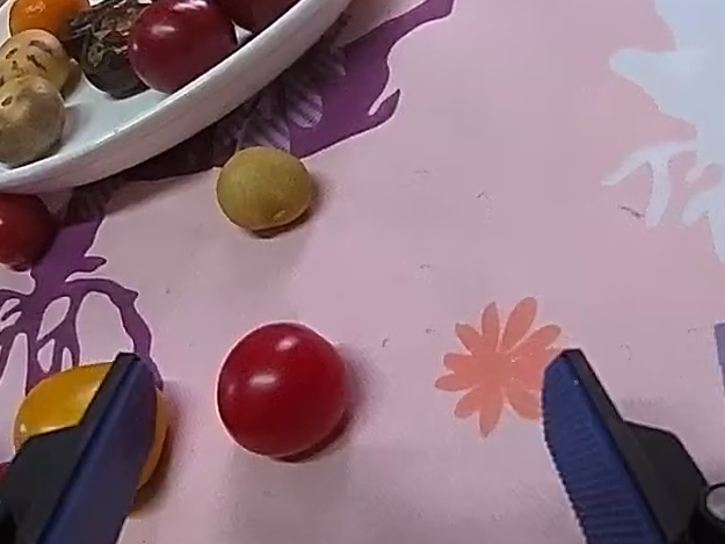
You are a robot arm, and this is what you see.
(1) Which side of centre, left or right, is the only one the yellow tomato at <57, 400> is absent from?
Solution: right
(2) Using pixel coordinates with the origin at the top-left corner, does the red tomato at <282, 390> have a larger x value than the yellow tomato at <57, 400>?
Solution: yes
